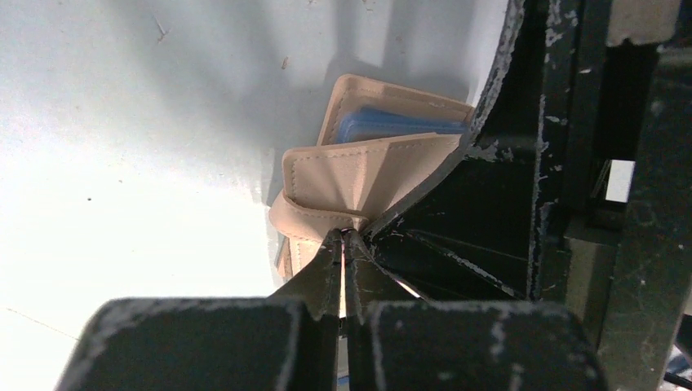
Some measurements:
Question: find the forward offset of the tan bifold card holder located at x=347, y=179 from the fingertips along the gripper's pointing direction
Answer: 0.3 in

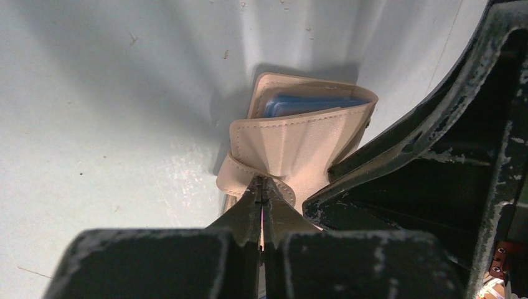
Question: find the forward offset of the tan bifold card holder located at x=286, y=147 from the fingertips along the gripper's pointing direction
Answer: 0.4 in

